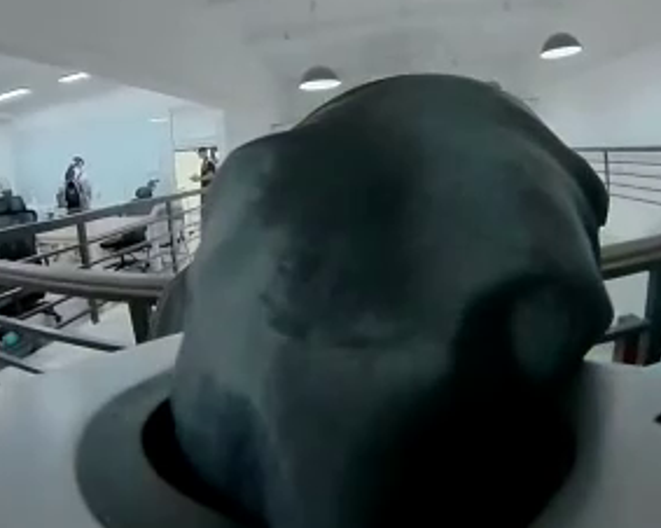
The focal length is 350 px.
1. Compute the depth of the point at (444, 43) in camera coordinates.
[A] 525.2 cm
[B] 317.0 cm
A
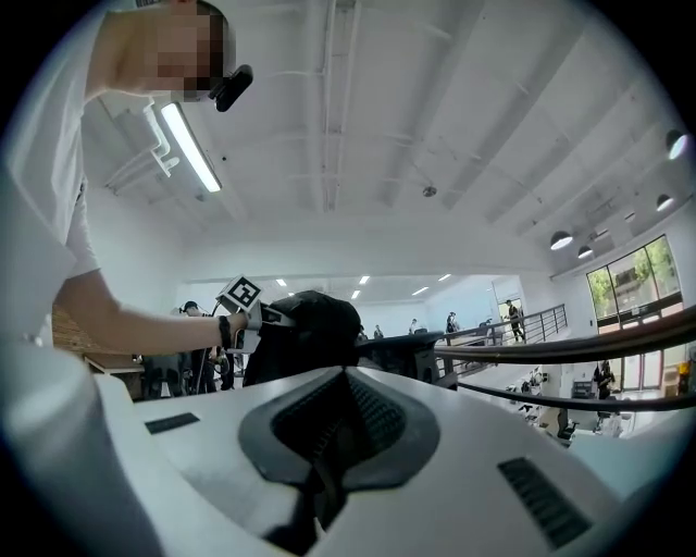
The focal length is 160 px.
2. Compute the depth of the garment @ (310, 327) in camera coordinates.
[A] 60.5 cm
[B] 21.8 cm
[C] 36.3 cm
C
